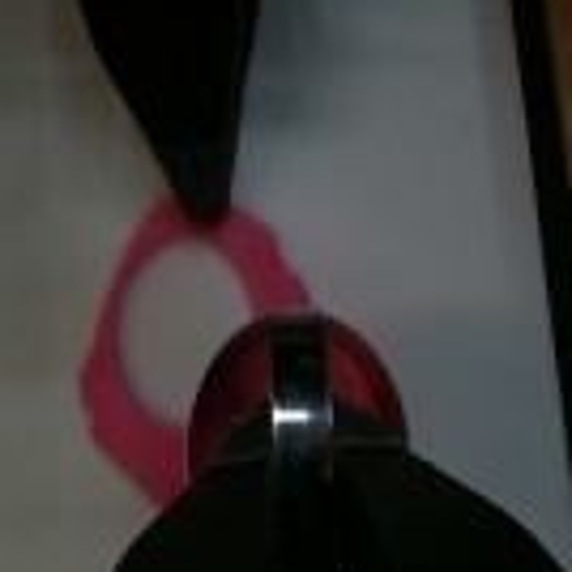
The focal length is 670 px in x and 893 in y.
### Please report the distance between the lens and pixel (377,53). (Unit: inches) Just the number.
9.1

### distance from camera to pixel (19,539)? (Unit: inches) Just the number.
8.2

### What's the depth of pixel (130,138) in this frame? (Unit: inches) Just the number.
8.9

